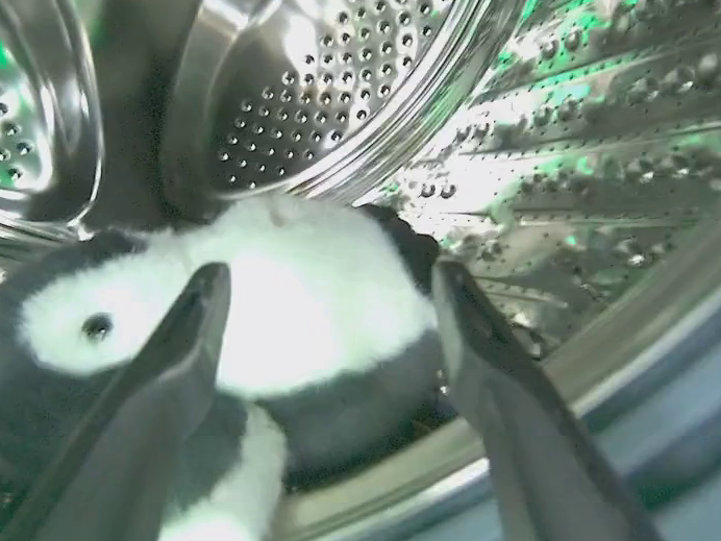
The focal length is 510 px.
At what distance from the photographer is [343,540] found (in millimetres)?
155

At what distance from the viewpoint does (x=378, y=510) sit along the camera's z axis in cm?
15.6

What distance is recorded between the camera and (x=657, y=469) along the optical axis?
0.140m

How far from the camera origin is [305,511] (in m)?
0.159

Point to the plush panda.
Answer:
(275, 322)

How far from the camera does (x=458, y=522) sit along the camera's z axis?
0.495ft

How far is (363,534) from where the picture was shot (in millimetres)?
155

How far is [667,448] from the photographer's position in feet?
0.457
